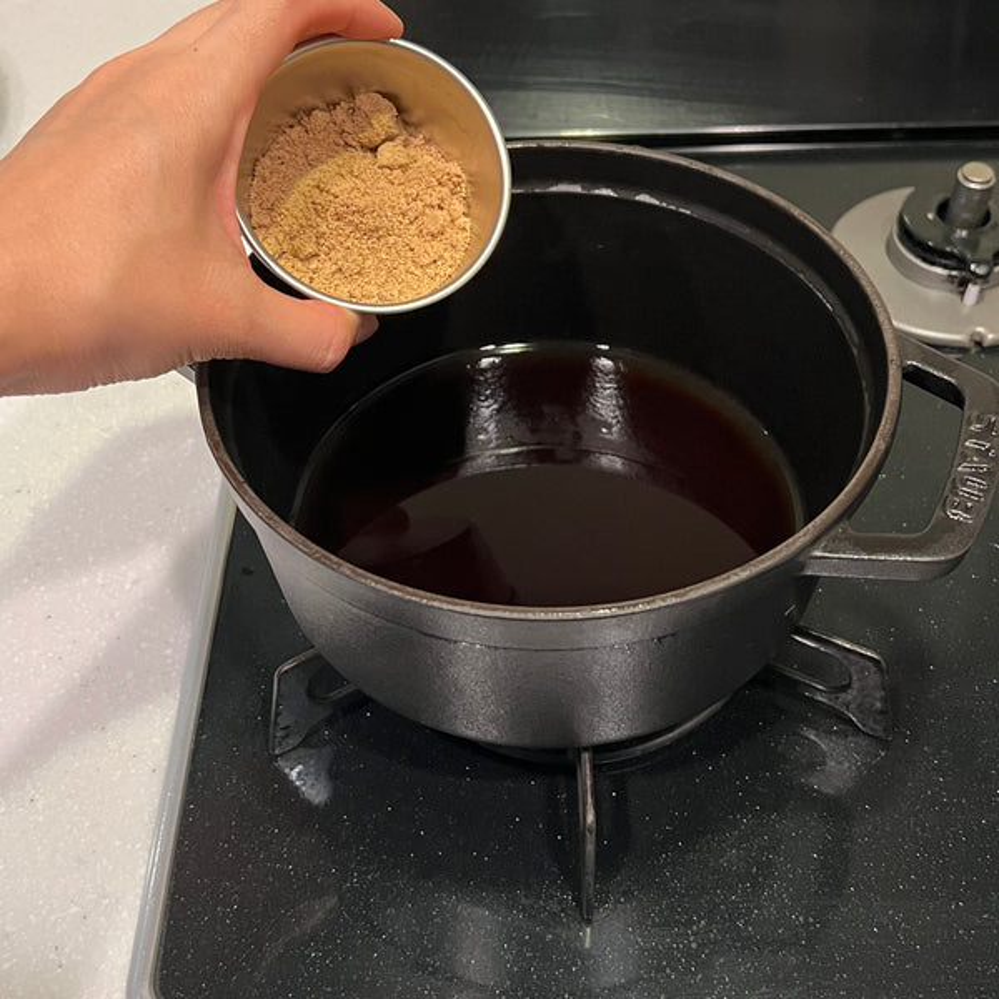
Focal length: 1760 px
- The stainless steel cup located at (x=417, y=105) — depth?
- 21.0 inches
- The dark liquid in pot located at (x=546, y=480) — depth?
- 24.2 inches
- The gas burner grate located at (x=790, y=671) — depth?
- 21.9 inches
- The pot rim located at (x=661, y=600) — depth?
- 17.4 inches
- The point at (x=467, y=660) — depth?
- 18.3 inches
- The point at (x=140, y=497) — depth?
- 24.4 inches
